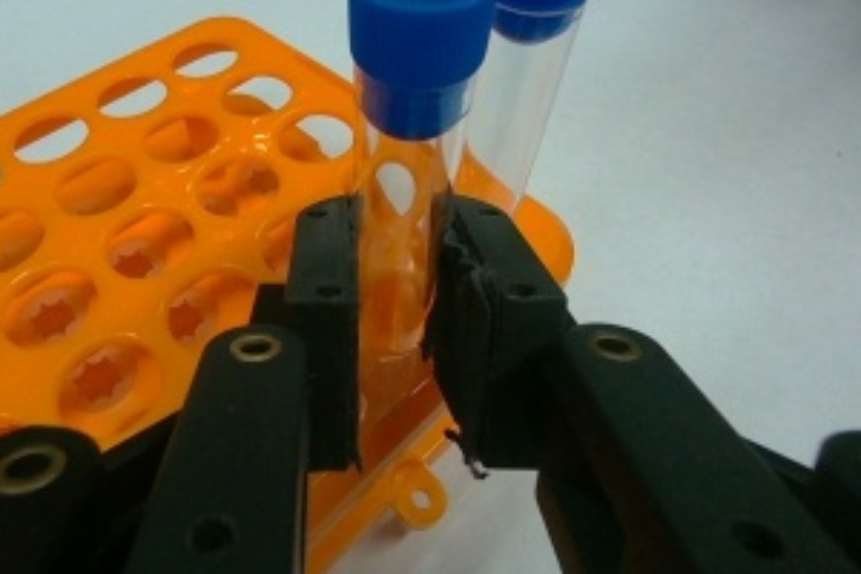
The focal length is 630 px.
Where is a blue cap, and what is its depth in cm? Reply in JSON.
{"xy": [420, 58], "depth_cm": 5.7}
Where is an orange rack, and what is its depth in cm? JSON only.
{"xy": [21, 302], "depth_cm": 12.1}
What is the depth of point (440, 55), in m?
0.057
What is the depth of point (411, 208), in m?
0.076
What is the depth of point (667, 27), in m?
0.253
